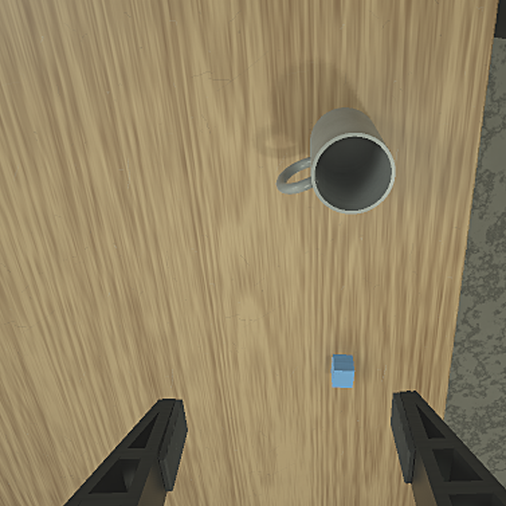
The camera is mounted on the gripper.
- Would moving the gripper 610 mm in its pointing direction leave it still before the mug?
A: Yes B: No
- B: No
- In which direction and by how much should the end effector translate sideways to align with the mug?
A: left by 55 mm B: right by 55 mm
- B: right by 55 mm
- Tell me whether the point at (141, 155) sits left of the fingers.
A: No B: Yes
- B: Yes
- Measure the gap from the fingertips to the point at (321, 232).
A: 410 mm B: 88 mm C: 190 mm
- A: 410 mm
